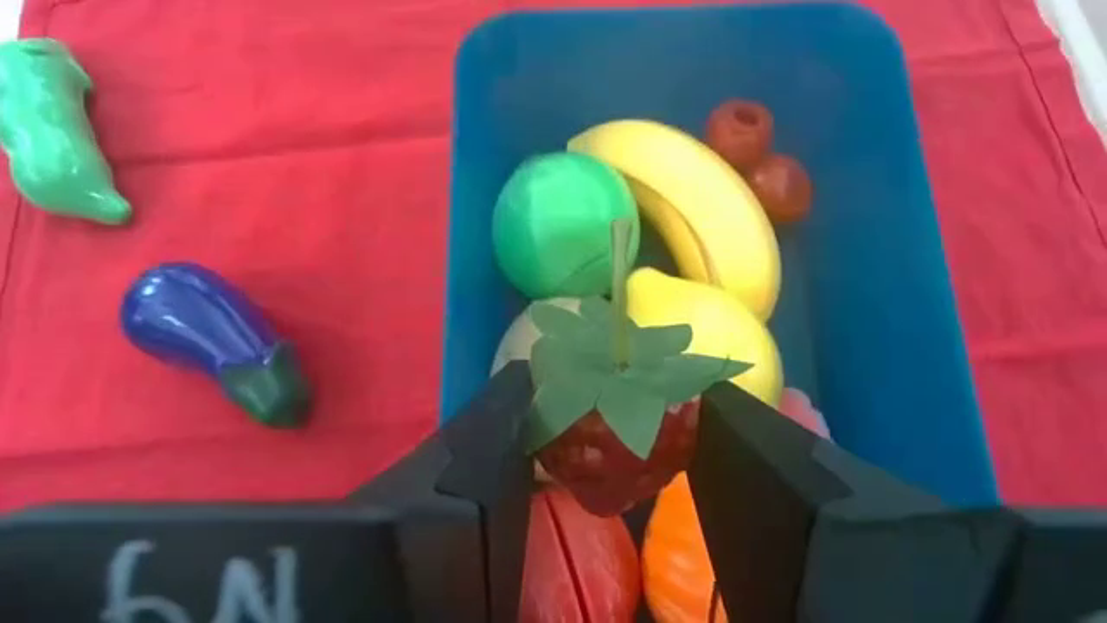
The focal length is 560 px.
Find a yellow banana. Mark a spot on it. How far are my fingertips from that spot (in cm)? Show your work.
Where the fingertips would meet: at (606, 403), depth ~ 10.9 cm
Yellow banana: at (697, 201), depth ~ 18.0 cm
Forward = object depth - fingertip depth = 18.0 - 10.9 = 7.1 cm
Right of the fingertips ~ 3.7 cm
Down from the fingertips ~ -5.3 cm
Distance = sqrt(forward**2 + right**2 + down**2) = sqrt(7.1**2 + 3.7**2 + (-5.3)**2) = 9.6 cm
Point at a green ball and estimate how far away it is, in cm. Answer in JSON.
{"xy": [566, 196], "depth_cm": 16.7}
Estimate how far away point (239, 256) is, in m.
0.221
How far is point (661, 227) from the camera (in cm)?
18.7
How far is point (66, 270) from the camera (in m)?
0.223
